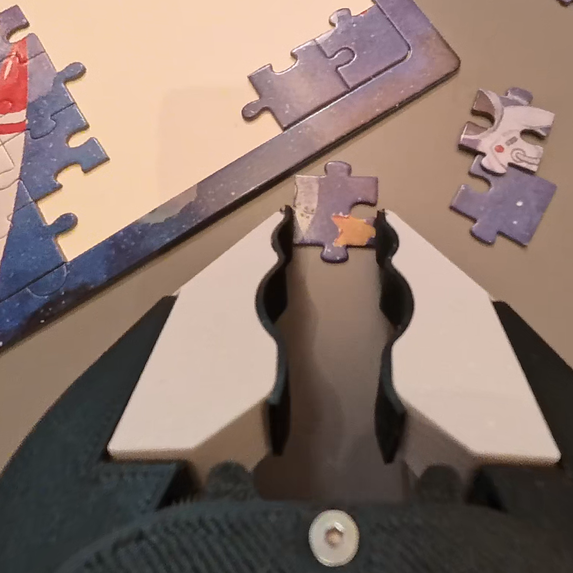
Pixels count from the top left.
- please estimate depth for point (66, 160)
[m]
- 0.168 m.
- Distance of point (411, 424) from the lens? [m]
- 0.070 m.
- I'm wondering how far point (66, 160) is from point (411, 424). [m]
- 0.161 m.
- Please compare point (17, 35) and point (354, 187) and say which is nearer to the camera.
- Point (354, 187).
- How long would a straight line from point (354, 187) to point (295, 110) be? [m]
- 0.039 m.
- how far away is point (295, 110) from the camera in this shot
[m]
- 0.159 m.
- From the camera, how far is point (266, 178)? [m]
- 0.157 m.
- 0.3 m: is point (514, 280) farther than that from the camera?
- No.
